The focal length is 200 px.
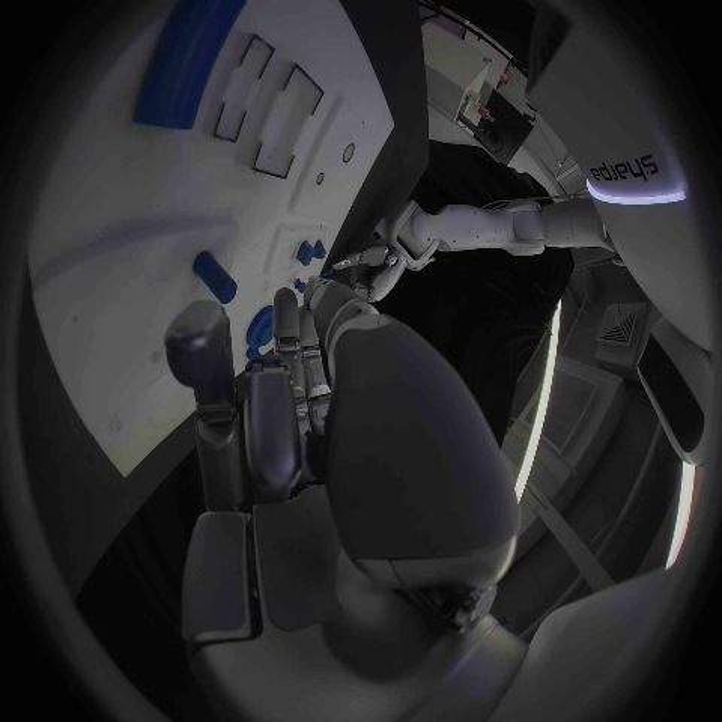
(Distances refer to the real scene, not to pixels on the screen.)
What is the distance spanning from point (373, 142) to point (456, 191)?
3.852ft

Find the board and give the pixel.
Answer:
(136, 256)

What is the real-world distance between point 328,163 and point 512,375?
1.40 meters

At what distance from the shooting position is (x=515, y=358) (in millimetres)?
1082

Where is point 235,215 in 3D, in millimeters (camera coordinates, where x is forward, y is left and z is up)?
(140, 104, 101)

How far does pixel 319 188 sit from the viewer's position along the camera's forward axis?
21.0cm

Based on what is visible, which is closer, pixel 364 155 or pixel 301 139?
pixel 301 139

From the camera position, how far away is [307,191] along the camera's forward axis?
0.20m

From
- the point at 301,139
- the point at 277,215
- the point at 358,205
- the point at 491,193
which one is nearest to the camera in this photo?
the point at 301,139

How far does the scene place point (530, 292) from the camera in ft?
3.45

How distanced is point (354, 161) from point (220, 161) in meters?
0.20

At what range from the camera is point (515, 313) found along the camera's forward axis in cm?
105.8

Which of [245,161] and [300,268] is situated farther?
[300,268]

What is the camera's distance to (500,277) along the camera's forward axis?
105.5 cm

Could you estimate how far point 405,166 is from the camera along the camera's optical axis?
0.42 metres

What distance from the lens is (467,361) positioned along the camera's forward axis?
41.15 inches

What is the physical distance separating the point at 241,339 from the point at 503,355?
134.9 centimetres

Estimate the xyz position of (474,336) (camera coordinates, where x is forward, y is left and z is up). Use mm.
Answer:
(1047, -687, 114)
